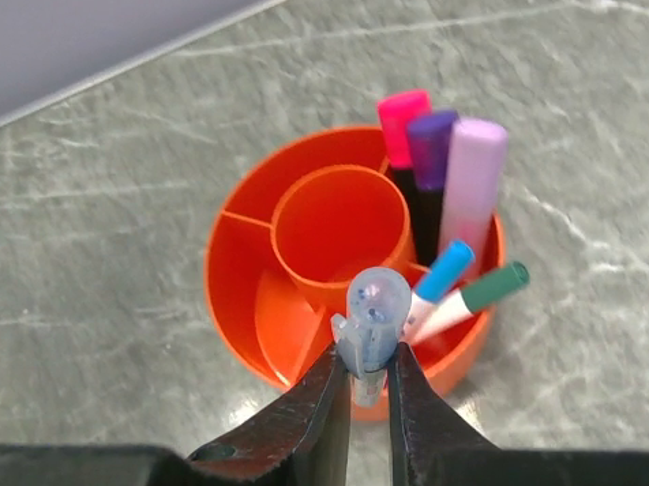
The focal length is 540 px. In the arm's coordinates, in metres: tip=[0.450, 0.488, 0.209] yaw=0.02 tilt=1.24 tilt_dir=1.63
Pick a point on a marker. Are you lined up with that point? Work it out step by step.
Marker: pixel (494, 286)
Where the gripper would land if lowered straight down: (368, 353)
Gap right in the picture ~ 0.041 m
Gap up in the picture ~ 0.047 m
Picture right, in the arm's axes = (cos(yaw), sin(yaw)) = (cos(0.02), sin(0.02)) = (1.000, 0.020)
Picture up, in the arm's axes = (-sin(yaw), cos(yaw)) = (-0.020, 1.000)
Move = gap right * picture right + gap up * picture up = 0.041 * (1.000, 0.020) + 0.047 * (-0.020, 1.000) = (0.040, 0.048) m
Target = tip + move = (0.450, 0.488) + (0.040, 0.048) = (0.490, 0.536) m
Distance to move = sqrt(0.040**2 + 0.048**2) = 0.062 m
Lined up (within 0.02 m)? 0.062 >= 0.02, so no
